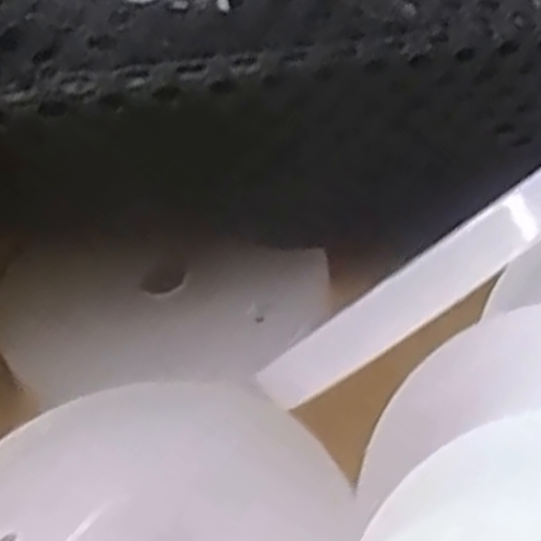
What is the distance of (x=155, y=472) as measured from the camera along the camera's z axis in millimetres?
119

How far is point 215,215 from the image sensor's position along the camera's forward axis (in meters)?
0.14

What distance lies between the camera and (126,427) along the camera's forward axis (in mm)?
123

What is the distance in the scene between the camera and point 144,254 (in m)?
0.14

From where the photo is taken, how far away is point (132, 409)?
4.87 inches

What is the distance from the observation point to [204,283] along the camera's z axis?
0.14 meters

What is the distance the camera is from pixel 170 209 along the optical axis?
0.14 m

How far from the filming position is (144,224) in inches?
5.61
